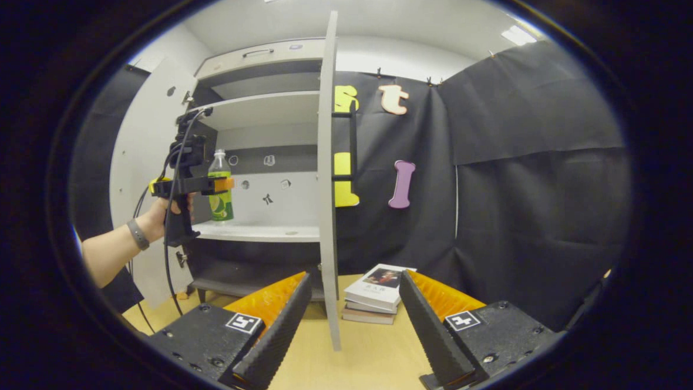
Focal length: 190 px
depth at the surface at (469, 147) (cm) = 84.9
the surface at (442, 78) depth from viewpoint (cm) = 99.3
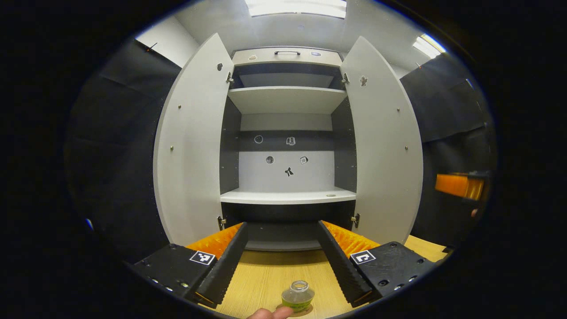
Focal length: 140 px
depth at the surface at (285, 206) (cm) = 64.8
the surface at (242, 245) depth from viewpoint (cm) = 11.8
